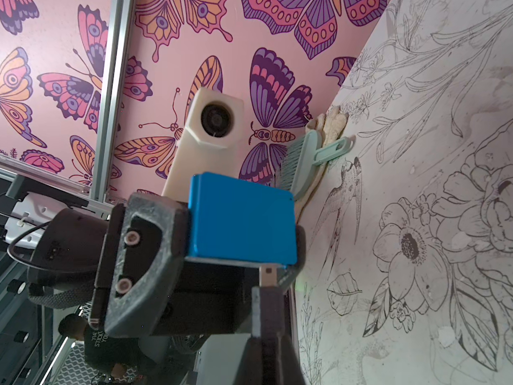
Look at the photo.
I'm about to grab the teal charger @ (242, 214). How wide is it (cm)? about 2.8 cm
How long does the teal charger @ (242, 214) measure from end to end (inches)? about 1.6 in
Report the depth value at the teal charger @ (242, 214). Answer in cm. about 9.9 cm
